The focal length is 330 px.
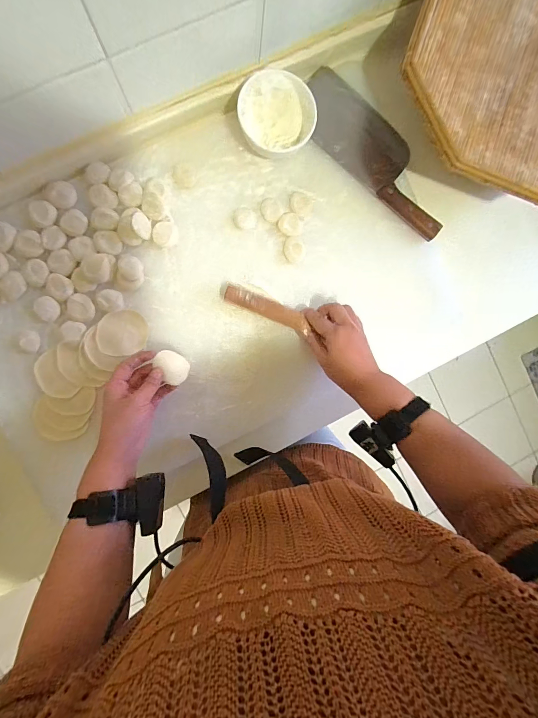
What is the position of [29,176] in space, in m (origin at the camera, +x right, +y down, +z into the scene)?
(-0.347, -0.264, 0.474)

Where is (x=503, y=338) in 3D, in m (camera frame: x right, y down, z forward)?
(1.026, -0.090, 1.431)

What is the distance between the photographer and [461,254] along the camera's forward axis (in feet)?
1.972

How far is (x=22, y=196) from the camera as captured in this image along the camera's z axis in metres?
0.484

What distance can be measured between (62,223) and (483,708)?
2.172ft

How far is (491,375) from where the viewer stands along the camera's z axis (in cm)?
145.8

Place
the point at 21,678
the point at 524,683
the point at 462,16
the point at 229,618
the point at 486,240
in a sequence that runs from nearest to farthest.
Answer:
1. the point at 524,683
2. the point at 229,618
3. the point at 21,678
4. the point at 462,16
5. the point at 486,240

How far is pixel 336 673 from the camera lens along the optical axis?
0.604 feet

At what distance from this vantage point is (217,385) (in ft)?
1.762

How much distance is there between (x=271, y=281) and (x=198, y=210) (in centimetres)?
15.9

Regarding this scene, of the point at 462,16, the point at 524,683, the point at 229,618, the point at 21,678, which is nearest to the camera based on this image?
the point at 524,683

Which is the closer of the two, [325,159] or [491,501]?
[491,501]

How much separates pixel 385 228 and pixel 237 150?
0.273m

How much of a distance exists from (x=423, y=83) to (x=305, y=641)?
0.640 metres

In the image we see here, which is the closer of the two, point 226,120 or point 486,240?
point 226,120

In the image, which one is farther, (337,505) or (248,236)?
(248,236)

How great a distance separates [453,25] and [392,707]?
0.739 metres

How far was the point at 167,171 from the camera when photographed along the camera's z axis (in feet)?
1.681

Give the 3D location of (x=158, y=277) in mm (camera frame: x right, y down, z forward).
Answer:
(-175, -129, 518)

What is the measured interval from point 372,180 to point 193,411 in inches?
18.86

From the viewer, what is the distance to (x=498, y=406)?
57.61 inches

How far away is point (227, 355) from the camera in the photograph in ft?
1.761

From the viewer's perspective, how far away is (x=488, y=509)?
33.2 centimetres
